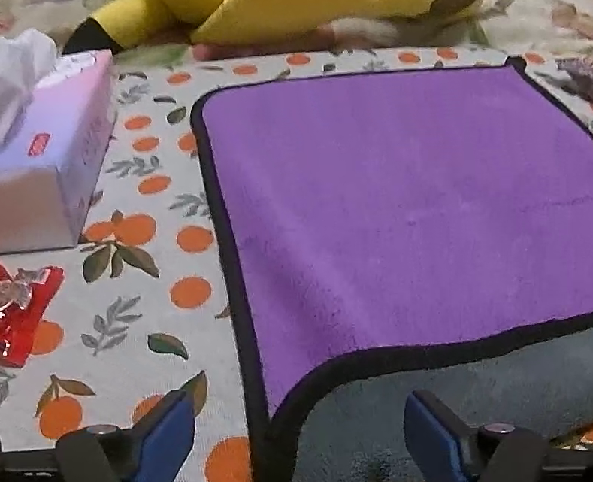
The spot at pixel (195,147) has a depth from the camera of 14.9 inches.
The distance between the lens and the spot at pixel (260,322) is 10.1 inches.
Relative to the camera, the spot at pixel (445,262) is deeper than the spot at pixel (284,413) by 4.2 inches.
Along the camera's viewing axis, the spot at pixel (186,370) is 9.5 inches out.
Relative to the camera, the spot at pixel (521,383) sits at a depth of 8.2 inches.
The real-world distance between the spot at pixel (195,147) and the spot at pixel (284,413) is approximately 9.5 inches.
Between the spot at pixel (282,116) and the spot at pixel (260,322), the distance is 7.6 inches.
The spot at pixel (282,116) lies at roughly 15.8 inches from the camera.
